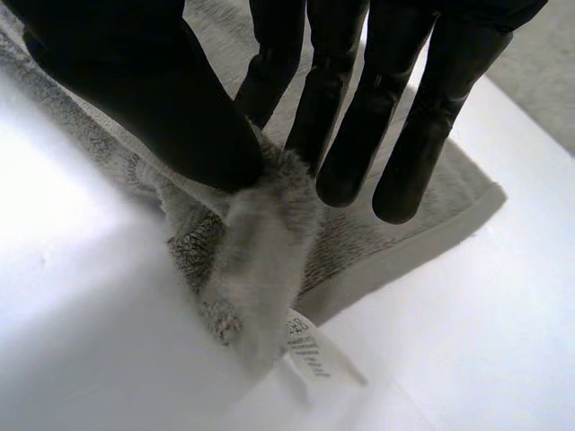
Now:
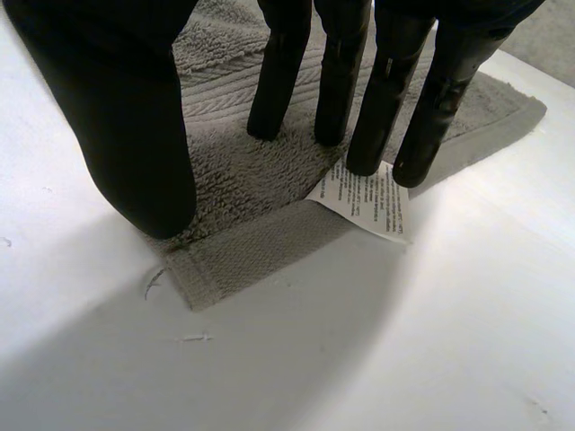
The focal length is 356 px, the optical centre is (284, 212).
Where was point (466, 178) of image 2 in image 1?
[361, 318]
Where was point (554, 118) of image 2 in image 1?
[512, 211]
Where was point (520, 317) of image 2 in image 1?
out of view
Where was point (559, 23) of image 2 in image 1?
[564, 78]
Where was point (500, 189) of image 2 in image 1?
[396, 334]
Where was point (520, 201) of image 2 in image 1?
[412, 350]
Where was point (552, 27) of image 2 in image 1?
[556, 80]
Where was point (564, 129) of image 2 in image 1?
[516, 227]
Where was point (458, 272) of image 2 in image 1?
out of view
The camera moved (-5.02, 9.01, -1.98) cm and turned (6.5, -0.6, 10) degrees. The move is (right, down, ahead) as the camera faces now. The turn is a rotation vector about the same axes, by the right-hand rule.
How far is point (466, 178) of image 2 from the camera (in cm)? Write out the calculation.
In image 1: (361, 318)
Lens distortion: small
Corrected for the turn = (361, 318) rotated by (-6.5, 0.6, -10) degrees = (390, 348)
Disparity in y = 348 - 178 = 170 px
Pixels from centre = 348 - 212 = 136 px
Depth = (focal length · move down - pixels from centre · move ahead) / disparity = (356 · 9.01 - 136 · (-1.98)) / 170 = (3207.56 - (-269.28)) / 170 = 3476.84 / 170 = 20.5 cm
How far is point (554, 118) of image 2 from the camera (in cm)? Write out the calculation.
In image 1: (512, 211)
Lens distortion: small
Corrected for the turn = (512, 211) rotated by (-6.5, 0.6, -10) degrees = (517, 211)
Disparity in y = 211 - 118 = 93 px
Pixels from centre = 211 - 212 = -1 px
Depth = (focal length · move down - pixels from centre · move ahead) / disparity = (356 · 9.01 - (-1) · (-1.98)) / 93 = (3207.56 - 1.98) / 93 = 3205.58 / 93 = 34.5 cm
